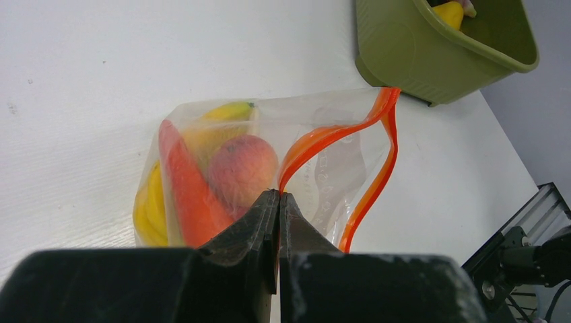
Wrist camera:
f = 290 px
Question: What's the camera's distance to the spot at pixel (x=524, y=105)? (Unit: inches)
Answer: About 26.8 in.

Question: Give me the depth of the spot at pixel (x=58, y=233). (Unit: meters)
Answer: About 0.285 m.

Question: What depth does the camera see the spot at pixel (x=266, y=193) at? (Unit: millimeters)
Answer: About 141 mm.

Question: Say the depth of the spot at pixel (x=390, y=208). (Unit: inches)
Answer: About 18.4 in.

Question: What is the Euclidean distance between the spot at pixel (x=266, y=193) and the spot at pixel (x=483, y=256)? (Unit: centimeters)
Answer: About 53.7 cm.

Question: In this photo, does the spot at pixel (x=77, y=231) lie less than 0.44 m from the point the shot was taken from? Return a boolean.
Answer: True

